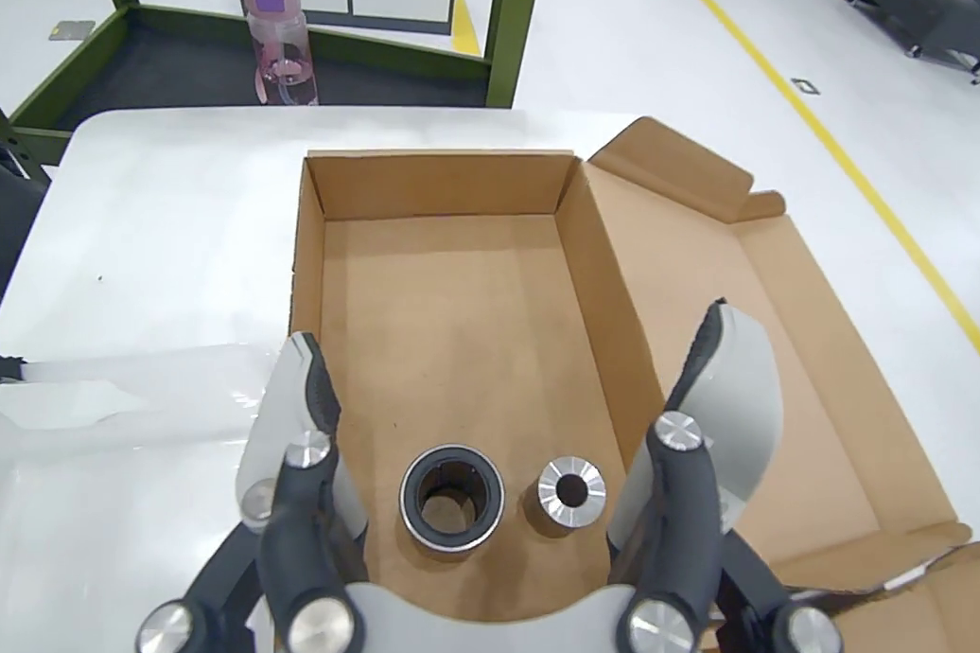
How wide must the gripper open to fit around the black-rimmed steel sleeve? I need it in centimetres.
approximately 5.1 cm

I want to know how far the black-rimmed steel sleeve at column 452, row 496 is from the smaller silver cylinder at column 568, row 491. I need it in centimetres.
approximately 7.1 cm

